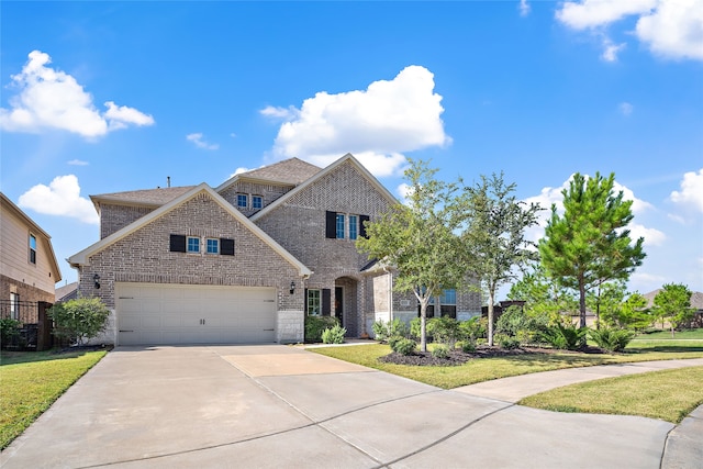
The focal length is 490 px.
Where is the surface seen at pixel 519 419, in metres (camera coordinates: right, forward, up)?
(2.35, 6.93, -2.59)

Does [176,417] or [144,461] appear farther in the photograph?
[176,417]

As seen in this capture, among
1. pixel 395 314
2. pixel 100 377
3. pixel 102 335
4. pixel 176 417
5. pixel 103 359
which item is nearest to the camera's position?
pixel 176 417

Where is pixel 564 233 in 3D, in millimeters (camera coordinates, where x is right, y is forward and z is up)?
(8280, 19266, 43)

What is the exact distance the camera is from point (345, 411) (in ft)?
24.1

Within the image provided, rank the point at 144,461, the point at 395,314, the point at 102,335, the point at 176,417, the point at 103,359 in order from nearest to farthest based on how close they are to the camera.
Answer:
the point at 144,461 < the point at 176,417 < the point at 103,359 < the point at 102,335 < the point at 395,314

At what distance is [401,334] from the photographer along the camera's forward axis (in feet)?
66.6

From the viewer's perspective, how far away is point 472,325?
59.0 ft

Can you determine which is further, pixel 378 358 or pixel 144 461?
pixel 378 358

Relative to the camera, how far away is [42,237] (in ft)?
86.7

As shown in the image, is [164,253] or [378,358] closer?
[378,358]

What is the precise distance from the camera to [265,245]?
64.0 feet

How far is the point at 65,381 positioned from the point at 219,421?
4.59m

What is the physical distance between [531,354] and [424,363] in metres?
4.94

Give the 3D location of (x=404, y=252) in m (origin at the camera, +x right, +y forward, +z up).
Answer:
(1.55, 14.37, -0.51)

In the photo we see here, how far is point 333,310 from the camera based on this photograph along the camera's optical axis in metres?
22.2

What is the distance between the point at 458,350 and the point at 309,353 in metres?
4.71

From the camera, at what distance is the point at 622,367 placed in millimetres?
13141

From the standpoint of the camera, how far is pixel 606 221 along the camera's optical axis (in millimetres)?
18766

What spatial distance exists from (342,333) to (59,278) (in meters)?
23.2

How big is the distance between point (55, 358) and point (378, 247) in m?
9.40

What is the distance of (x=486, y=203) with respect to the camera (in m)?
17.8

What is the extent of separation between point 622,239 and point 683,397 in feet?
37.4
